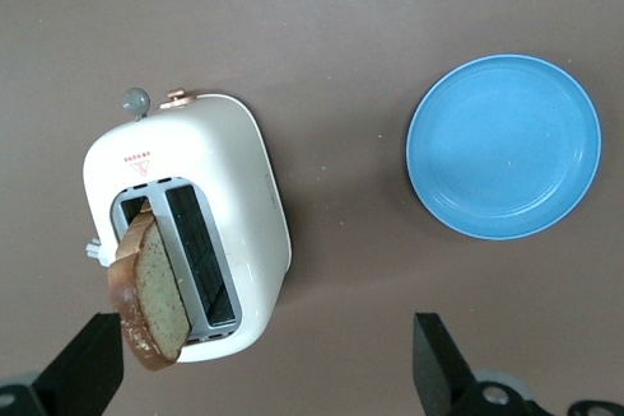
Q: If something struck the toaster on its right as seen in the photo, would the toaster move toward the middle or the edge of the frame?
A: the edge
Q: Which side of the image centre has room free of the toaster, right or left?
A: right
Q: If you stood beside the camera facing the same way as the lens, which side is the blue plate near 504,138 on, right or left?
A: right
